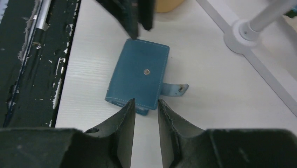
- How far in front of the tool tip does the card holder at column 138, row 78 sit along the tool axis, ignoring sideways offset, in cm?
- Roughly 6.8 centimetres.
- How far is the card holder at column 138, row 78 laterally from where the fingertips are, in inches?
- My estimate is 0.5 inches to the left.
